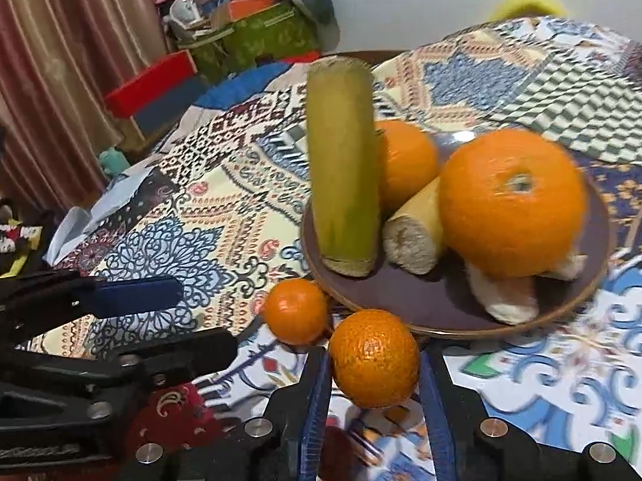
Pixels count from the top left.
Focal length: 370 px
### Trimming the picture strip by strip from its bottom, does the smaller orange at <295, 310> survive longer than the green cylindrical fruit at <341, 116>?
No

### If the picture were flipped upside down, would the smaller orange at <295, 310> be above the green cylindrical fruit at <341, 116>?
Yes

